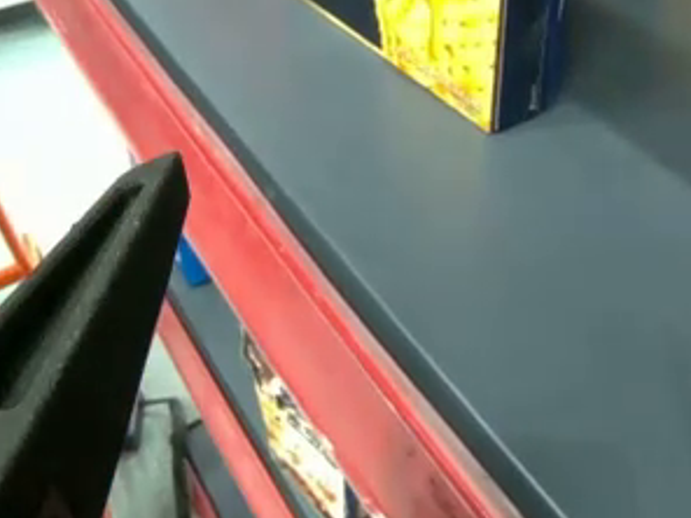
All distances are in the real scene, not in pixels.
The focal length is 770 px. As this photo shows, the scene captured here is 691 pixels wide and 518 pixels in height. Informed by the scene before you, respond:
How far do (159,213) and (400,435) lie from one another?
0.16 meters

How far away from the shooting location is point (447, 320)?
0.858 feet

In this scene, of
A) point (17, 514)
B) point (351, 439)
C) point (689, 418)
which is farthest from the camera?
point (351, 439)

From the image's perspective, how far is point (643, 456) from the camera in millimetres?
222

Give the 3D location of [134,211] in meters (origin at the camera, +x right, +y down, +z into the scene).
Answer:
(-0.029, -0.007, 0.109)

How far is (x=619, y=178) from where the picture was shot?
299 millimetres

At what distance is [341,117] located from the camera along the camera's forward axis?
33.6 centimetres

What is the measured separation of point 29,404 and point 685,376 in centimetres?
21.0

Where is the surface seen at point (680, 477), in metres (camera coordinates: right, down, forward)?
(0.097, 0.063, 0.216)

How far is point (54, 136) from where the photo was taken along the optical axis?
1544 millimetres

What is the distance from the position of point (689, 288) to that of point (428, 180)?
10.8cm

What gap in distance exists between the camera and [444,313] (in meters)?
0.26

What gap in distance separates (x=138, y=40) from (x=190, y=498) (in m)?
0.85

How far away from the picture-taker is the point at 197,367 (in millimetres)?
755

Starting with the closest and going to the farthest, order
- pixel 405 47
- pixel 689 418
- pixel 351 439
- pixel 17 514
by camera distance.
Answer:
pixel 17 514 < pixel 689 418 < pixel 351 439 < pixel 405 47

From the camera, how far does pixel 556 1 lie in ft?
0.98

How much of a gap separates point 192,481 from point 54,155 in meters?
0.74

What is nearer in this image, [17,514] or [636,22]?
[17,514]

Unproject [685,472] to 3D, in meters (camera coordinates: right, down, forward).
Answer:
(0.099, 0.062, 0.217)

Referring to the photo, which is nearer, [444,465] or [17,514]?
[17,514]

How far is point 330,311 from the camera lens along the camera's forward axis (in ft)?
0.92

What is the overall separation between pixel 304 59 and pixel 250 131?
5.8 cm

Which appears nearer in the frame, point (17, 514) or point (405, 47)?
point (17, 514)
